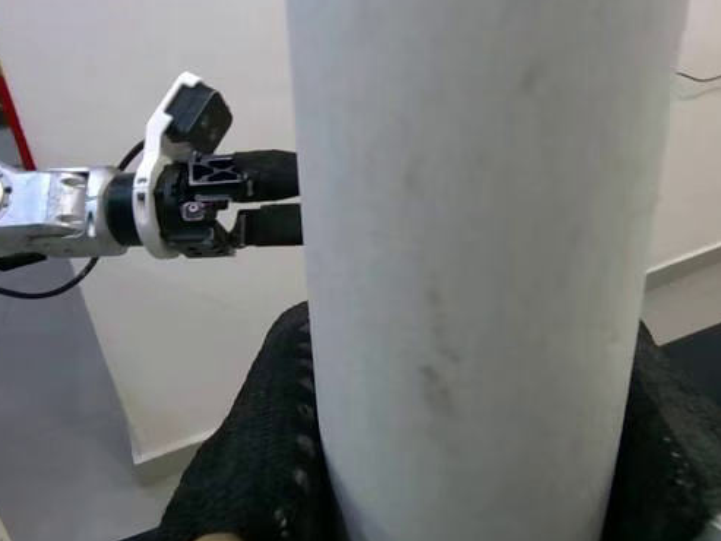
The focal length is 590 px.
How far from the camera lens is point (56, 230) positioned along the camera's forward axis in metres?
0.359

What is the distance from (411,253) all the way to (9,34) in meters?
1.101

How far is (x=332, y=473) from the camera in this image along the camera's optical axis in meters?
0.063

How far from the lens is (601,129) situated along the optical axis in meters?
0.055

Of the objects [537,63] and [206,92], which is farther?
[206,92]

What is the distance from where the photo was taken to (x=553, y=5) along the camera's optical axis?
5.2 centimetres

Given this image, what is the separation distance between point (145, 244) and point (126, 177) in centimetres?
4.3

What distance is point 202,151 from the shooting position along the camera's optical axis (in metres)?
0.367

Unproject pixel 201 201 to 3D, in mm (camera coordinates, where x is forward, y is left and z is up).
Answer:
(340, 89, 39)

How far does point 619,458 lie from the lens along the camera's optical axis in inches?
2.52

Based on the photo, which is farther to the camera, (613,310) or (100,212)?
(100,212)

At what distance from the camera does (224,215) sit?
362 millimetres

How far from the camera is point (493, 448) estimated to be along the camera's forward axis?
0.055 meters

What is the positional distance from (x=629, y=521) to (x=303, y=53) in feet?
0.194

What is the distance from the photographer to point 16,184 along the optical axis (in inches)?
14.42

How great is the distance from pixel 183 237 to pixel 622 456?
31.9cm

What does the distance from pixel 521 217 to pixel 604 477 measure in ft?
0.100

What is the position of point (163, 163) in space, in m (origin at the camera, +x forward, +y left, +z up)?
(0.352, 0.114, 0.062)

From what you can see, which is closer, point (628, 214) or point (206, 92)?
point (628, 214)

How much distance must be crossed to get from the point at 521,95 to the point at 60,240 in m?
0.369

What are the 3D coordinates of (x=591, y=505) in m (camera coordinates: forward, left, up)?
(0.061, -0.025, -0.025)
